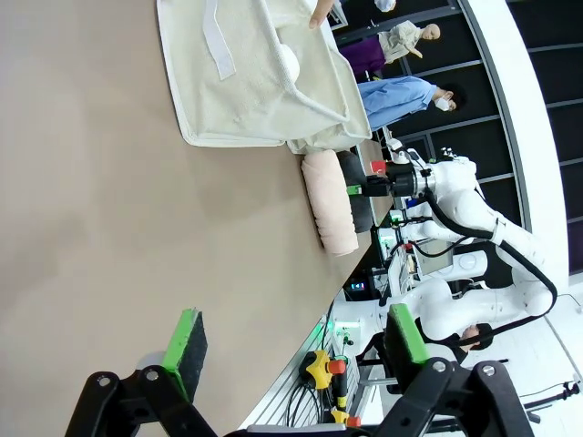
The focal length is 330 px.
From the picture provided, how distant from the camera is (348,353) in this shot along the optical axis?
1.018 meters

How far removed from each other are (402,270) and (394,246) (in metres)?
0.481

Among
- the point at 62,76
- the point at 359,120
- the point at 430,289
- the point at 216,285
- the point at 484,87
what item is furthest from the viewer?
the point at 484,87

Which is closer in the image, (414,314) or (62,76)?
(62,76)

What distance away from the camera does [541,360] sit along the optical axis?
2.306m

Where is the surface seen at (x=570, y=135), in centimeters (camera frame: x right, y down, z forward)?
(342.8, -108.4, 289.5)

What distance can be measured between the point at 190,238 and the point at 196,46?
21.1cm

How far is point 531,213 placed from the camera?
3.279m

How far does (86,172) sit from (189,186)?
12.7 cm

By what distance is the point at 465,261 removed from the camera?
3.994 m

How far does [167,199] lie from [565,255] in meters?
4.462

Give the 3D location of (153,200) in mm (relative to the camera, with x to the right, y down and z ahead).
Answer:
(-129, -22, 293)

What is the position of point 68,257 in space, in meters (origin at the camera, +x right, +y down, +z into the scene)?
(-0.161, 0.024, 0.201)

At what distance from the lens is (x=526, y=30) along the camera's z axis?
2961 mm

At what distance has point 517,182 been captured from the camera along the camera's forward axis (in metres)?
3.464

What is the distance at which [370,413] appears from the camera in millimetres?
1140

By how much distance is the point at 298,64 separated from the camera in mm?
536

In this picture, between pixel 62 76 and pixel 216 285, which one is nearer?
pixel 62 76

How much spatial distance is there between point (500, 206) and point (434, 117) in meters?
1.458

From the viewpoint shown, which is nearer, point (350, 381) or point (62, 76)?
point (62, 76)

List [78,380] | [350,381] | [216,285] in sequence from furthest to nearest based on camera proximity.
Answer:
[350,381]
[216,285]
[78,380]

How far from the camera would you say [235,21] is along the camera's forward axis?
0.965ft

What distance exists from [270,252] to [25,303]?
351 millimetres
